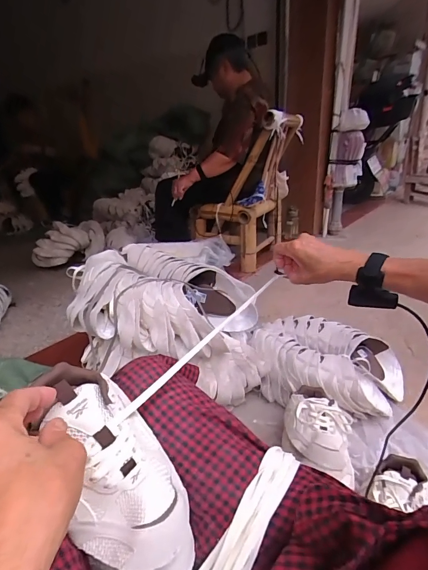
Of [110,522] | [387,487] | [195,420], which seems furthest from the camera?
[387,487]

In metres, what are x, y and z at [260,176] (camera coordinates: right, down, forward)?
(0.223, -0.521, 1.641)

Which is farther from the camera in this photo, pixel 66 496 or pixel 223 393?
pixel 223 393

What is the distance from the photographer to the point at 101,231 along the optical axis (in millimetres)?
2003

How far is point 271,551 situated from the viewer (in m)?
0.32

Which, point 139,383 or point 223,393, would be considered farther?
point 223,393

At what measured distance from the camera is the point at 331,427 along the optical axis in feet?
2.36

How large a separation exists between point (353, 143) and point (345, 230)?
549 millimetres

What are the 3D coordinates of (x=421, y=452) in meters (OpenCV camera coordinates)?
(0.493, 0.398, 0.814)

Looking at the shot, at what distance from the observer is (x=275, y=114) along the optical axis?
1.38 meters

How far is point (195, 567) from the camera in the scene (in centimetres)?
33.4

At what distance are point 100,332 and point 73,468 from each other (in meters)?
0.57

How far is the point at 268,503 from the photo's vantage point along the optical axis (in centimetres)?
34.8

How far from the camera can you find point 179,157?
2307 millimetres

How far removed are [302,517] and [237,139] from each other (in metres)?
1.35

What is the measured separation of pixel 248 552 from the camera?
31.9 centimetres

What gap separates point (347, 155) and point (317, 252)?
5.744 feet

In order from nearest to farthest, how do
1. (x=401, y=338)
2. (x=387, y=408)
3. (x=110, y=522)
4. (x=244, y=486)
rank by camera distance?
(x=110, y=522)
(x=244, y=486)
(x=387, y=408)
(x=401, y=338)

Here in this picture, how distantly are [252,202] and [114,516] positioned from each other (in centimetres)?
139.8

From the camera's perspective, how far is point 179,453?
0.38 m

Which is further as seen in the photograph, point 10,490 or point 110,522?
point 110,522

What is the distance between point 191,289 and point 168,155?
1748 mm

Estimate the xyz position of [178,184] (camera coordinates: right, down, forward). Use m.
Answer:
(-0.147, -0.422, 1.438)
